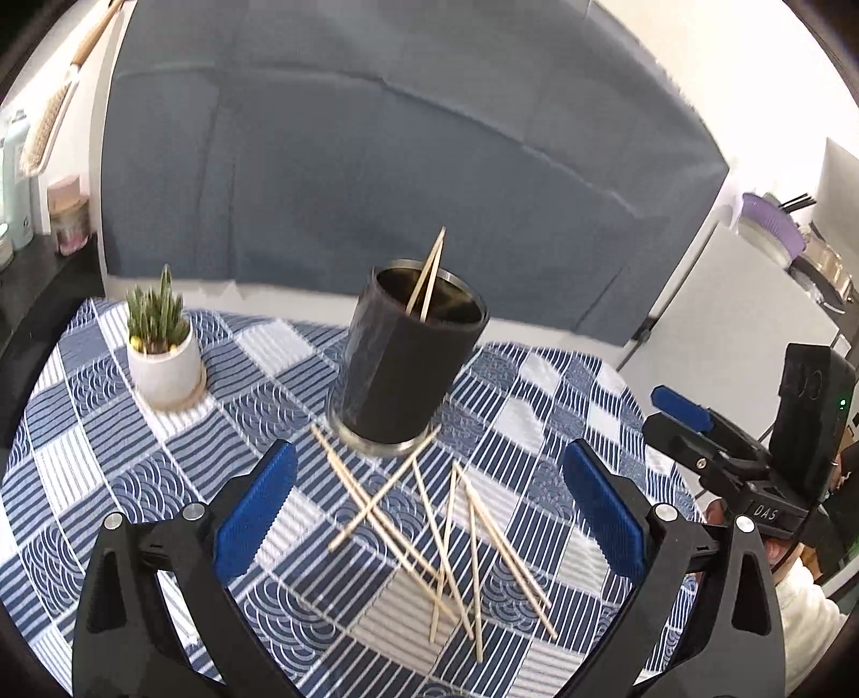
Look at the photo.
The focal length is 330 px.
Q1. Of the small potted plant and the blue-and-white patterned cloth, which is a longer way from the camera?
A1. small potted plant

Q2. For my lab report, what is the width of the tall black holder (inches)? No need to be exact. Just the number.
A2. 4

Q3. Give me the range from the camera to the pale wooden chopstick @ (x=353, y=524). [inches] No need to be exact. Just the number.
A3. 10

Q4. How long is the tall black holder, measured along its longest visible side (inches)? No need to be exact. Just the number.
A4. 8

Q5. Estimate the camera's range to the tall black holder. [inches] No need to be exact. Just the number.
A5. 10

